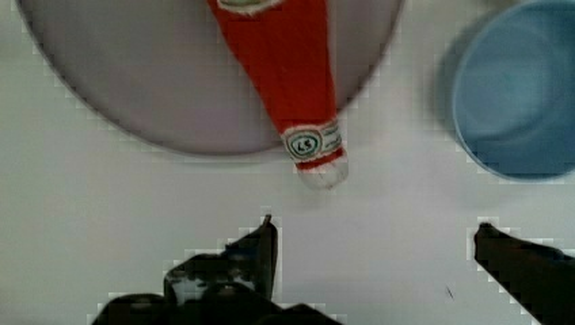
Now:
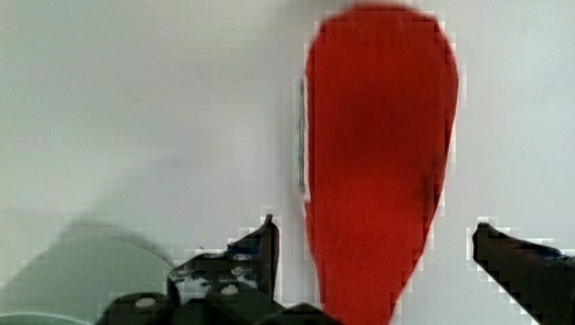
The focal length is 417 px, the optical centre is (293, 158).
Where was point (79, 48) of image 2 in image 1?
out of view
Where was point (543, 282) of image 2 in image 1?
on the gripper
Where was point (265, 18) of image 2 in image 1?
out of view
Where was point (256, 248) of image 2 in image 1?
on the gripper
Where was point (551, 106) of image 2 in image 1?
out of view
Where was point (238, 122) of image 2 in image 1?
out of view
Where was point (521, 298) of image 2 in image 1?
on the gripper
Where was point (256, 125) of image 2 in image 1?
out of view
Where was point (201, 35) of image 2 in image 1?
out of view
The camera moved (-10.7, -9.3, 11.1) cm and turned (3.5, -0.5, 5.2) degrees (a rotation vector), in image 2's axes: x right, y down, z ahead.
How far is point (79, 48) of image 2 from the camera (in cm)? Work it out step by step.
Match in image 1: out of view, so can't triangulate
Estimated depth ~ 22.4 cm
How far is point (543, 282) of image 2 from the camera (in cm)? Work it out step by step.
Match in image 1: it moves with the camera, so can't triangulate
Estimated depth ~ 13.5 cm
